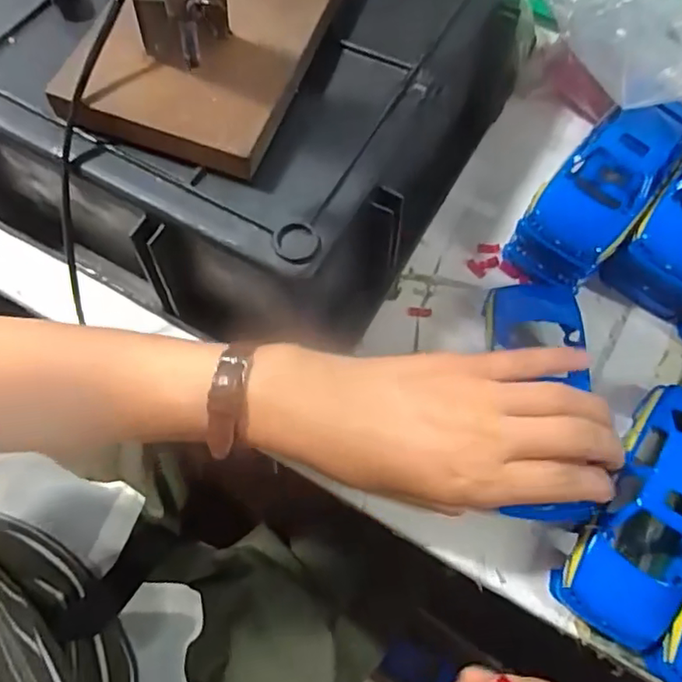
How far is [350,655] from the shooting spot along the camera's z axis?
0.478m

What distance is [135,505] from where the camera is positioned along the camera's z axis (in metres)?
0.461

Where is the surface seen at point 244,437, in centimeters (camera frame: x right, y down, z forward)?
(-4.2, 4.2, 25.5)

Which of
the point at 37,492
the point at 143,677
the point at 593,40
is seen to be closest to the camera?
the point at 593,40

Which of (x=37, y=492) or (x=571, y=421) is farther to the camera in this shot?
(x=37, y=492)

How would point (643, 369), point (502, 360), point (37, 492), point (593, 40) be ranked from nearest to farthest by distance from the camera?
point (502, 360), point (593, 40), point (643, 369), point (37, 492)

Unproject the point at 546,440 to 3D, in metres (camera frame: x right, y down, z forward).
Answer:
(0.088, 0.043, 0.252)

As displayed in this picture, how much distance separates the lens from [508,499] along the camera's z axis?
249mm

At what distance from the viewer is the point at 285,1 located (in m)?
0.303

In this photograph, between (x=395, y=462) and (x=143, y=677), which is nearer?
(x=395, y=462)

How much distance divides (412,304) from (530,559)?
15.5 cm

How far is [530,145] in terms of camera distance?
0.395m

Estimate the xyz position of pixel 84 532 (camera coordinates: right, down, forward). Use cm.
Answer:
(-18.5, 13.9, 41.9)

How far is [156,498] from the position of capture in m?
0.538

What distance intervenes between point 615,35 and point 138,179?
0.244 metres

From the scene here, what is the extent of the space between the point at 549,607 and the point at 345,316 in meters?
0.189

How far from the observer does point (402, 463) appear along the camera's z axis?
0.810 ft

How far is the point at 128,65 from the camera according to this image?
10.83 inches

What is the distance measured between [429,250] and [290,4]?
154 mm

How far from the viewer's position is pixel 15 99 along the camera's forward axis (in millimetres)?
288

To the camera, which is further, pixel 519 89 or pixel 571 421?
pixel 519 89

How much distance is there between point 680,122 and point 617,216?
0.066 metres
